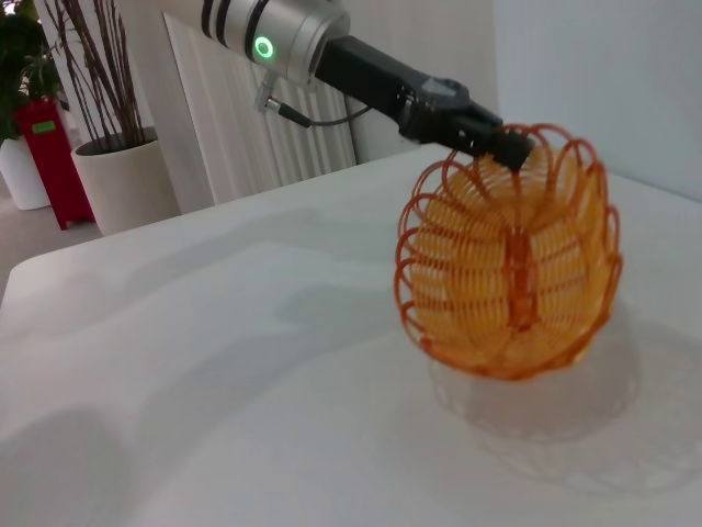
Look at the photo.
What's the camera's distance to the surface at (31, 74)? Give it in millimetres. -> 2342 mm
Looking at this photo, what's the depth of the surface at (27, 405)? Give it in millimetres. -> 454 mm
For this image, determine the depth of the surface at (659, 486). Give it in millimetres. -> 297 mm
Length of the straight line joining the surface at (54, 175) and the surface at (31, 74)? Give it in millimetres. -> 369 mm
How far away from the viewer does the surface at (273, 467) sit? Give it in millimetres. -> 353 mm
distance from the surface at (659, 486) to the surface at (362, 275)? Give it in millimetres. -> 288 mm
How much is the distance from the surface at (27, 405) to the surface at (273, 467)? Give it in millimetres. -> 206 mm
Please report the distance between the lens and the surface at (362, 275). Give it in millimetres. -> 538 mm
